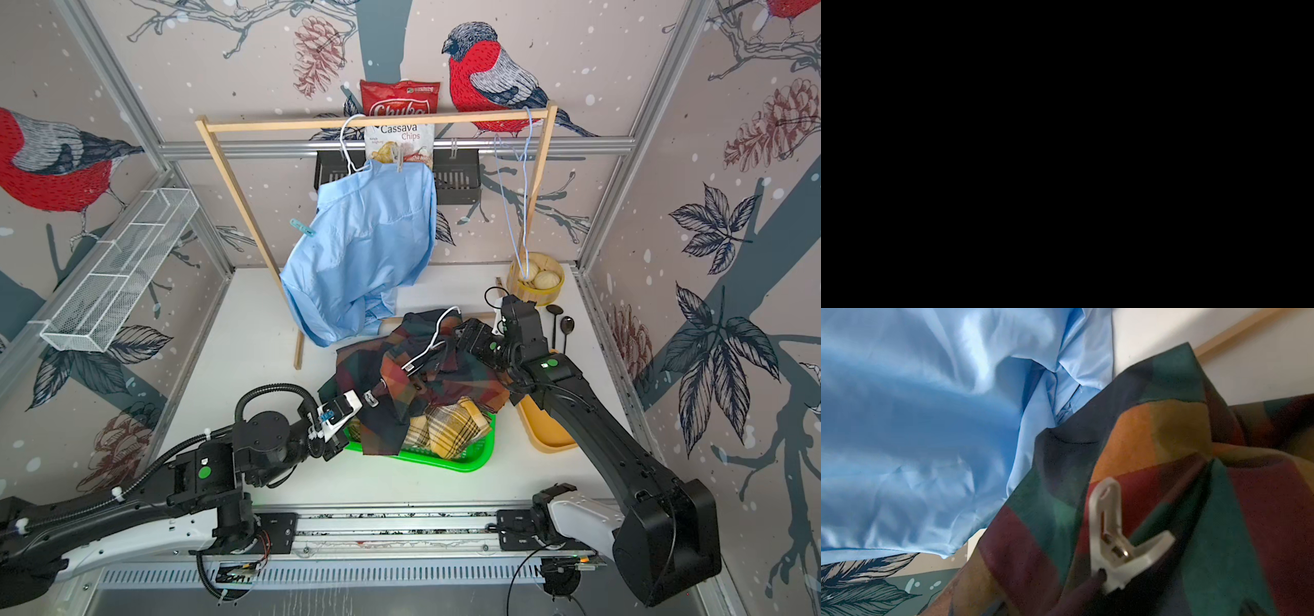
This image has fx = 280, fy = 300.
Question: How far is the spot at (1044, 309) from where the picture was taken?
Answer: 297 mm

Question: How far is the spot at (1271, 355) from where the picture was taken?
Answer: 229 mm

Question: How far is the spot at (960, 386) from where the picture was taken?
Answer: 325 mm

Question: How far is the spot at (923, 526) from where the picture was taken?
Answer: 346 mm

